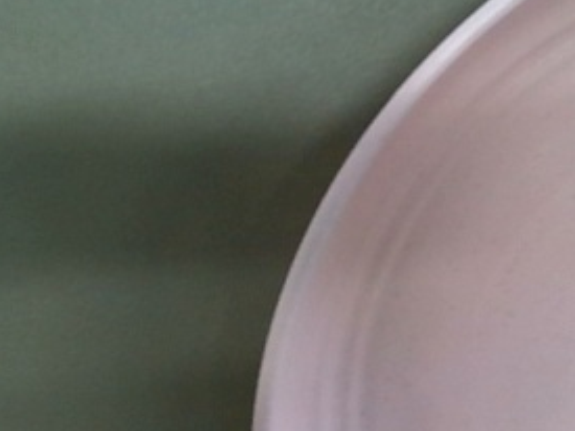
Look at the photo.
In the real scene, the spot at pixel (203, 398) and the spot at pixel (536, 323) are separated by 6.7 centimetres, point to point.
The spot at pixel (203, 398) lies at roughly 15.7 centimetres from the camera.
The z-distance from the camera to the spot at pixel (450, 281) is 15.4 centimetres.
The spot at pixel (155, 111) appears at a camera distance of 14.5 centimetres.
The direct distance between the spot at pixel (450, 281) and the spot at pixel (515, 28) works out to 4.7 centimetres.
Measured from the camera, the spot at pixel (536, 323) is 15.7 centimetres away.
